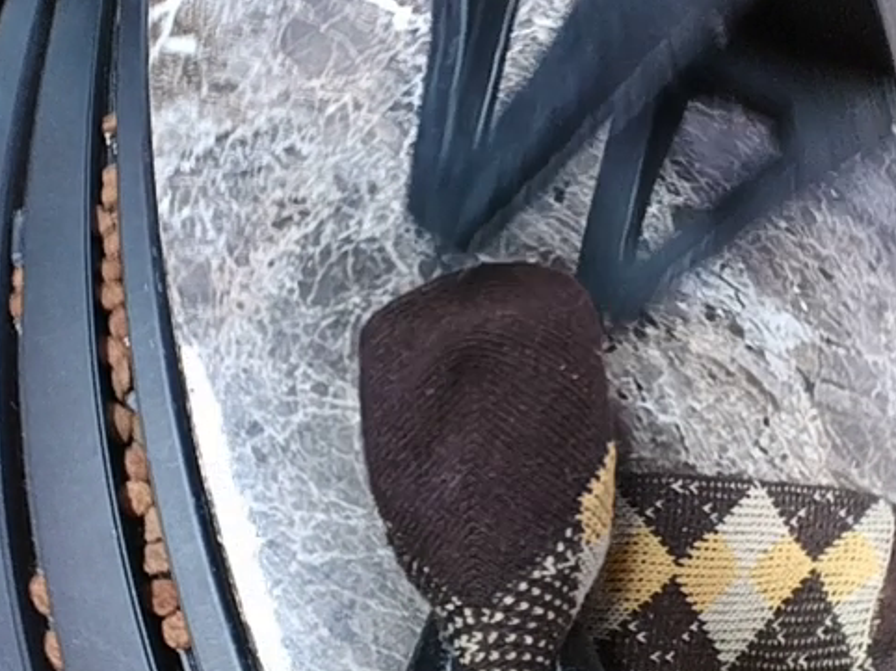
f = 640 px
To center the dark brown argyle sock at (484, 372) on the gripper's axis, what sideways and vertical motion is required? -> About 3 mm to the left and 42 mm up.
Estimate the distance from the camera to the dark brown argyle sock at (484, 372). -> It's 88 mm away.
